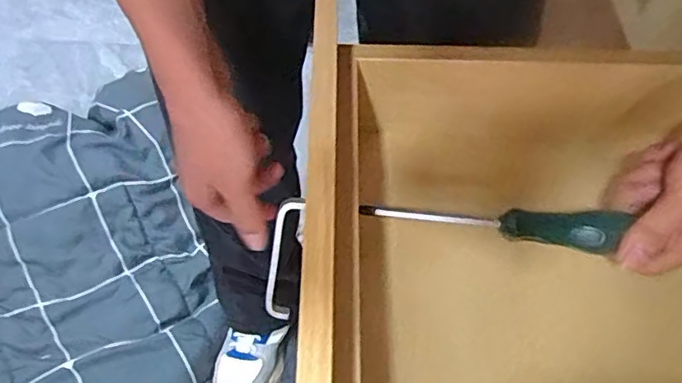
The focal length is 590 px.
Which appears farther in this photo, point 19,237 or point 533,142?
point 19,237

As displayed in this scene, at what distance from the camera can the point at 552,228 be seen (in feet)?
1.349

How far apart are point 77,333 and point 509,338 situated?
0.695 meters

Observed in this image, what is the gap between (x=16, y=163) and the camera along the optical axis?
37.58 inches

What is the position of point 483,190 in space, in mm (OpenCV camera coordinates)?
(112, 0, 499)

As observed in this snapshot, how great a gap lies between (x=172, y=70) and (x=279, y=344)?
639 millimetres

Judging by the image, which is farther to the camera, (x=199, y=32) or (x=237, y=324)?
(x=237, y=324)

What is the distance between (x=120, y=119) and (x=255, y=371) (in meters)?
0.518

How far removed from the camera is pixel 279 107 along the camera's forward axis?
2.028 ft

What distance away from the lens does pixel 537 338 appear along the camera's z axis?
1.424ft

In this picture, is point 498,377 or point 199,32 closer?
point 199,32

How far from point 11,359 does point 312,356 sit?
0.781 m

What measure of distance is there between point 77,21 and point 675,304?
1346 mm

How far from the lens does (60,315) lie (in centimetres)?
88.8

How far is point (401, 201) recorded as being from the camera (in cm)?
49.1

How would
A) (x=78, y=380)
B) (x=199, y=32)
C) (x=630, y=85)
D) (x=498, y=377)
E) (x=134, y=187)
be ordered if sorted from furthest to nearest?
(x=134, y=187)
(x=78, y=380)
(x=630, y=85)
(x=498, y=377)
(x=199, y=32)

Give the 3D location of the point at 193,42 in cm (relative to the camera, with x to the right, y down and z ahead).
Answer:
(-9.0, -9.0, 35.2)

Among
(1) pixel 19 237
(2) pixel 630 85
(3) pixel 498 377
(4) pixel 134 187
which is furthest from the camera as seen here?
(4) pixel 134 187

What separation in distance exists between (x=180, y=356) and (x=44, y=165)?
0.407 meters

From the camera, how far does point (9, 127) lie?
0.995 m

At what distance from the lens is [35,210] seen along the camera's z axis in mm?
936

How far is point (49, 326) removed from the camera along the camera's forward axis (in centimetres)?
87.5

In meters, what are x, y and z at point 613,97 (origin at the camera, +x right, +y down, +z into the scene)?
(0.207, -0.072, 0.496)
